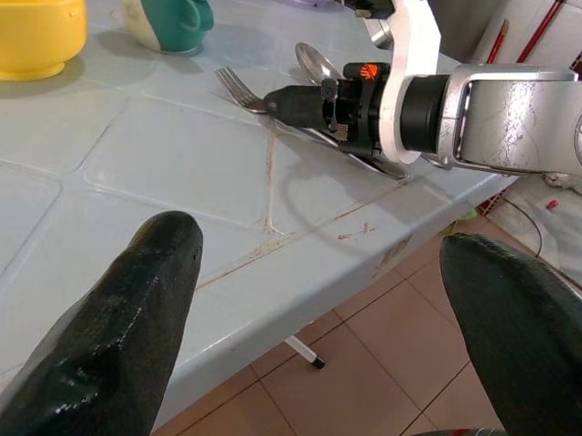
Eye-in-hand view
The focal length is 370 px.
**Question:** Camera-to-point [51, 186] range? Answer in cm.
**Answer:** around 20.0 cm

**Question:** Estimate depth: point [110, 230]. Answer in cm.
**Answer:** around 18.4 cm

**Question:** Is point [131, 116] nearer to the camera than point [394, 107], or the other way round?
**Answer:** point [394, 107]

